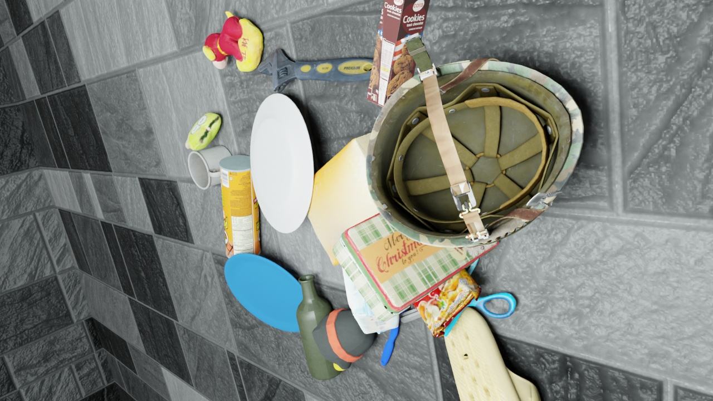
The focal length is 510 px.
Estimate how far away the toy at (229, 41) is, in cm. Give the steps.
Edge pixels: (202, 47), (263, 47)
Physical span ≈ 10.9 cm
Span in pixels = 263 - 202 = 61 px
Depth = focal length · physical span / span in pixels = 510 · 10.9 / 61 = 91.1 cm
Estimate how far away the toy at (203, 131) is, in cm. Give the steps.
Edge pixels: (216, 113), (192, 150)
Physical span ≈ 9.4 cm
Span in pixels = √((216 - 192)² + (150 - 113)²) = 44 px
Depth = focal length · physical span / span in pixels = 510 · 9.4 / 44 = 109.0 cm
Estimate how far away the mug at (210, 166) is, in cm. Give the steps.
Edge pixels: (188, 154), (231, 154)
Physical span ≈ 9.2 cm
Span in pixels = 231 - 188 = 43 px
Depth = focal length · physical span / span in pixels = 510 · 9.2 / 43 = 109.1 cm
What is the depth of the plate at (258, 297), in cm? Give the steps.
Edge pixels: (225, 263), (296, 310)
Physical span ≈ 18.4 cm
Span in pixels = √((296 - 225)² + (310 - 263)²) = 85 px
Depth = focal length · physical span / span in pixels = 510 · 18.4 / 85 = 110.4 cm
